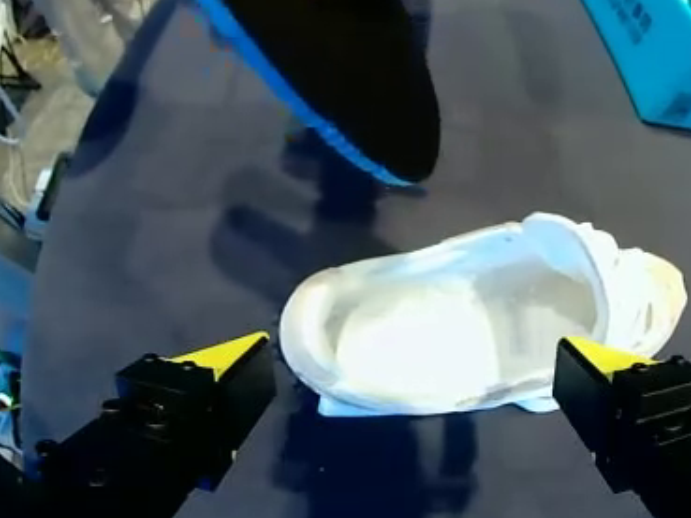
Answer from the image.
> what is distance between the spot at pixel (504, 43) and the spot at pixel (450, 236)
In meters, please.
0.258 meters.
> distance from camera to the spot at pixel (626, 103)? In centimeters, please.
33.9 centimeters.
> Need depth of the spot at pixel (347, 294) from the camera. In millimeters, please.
198 millimeters.
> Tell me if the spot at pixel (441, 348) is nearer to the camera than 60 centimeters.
Yes.
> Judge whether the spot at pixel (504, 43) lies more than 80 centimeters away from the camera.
No.
